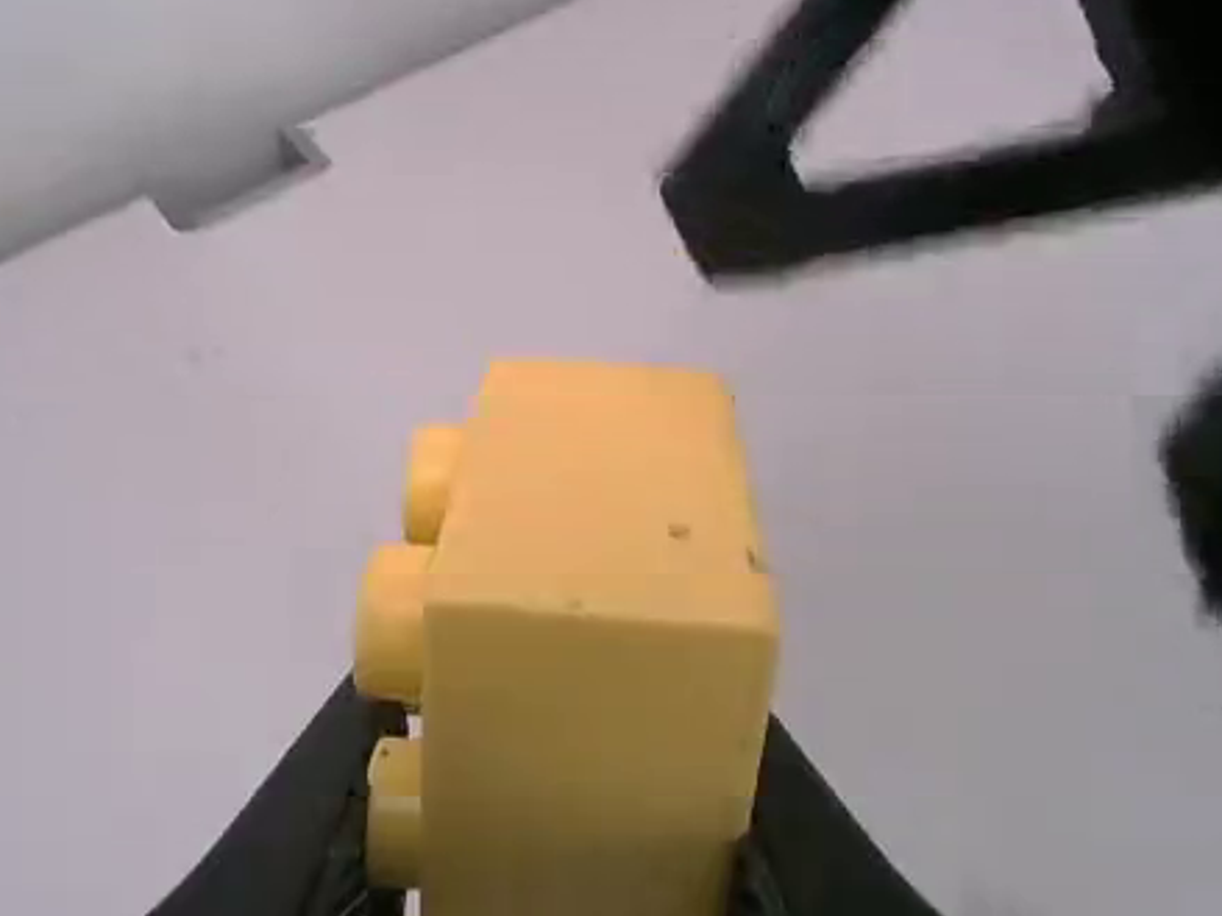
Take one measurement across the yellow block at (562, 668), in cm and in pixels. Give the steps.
Actual span: about 2.4 cm
Edge pixels: (357, 668), (772, 668)
Span in pixels = 772 - 357 = 415 px
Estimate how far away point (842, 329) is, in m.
0.368
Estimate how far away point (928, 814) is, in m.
0.264
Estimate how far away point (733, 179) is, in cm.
12.7
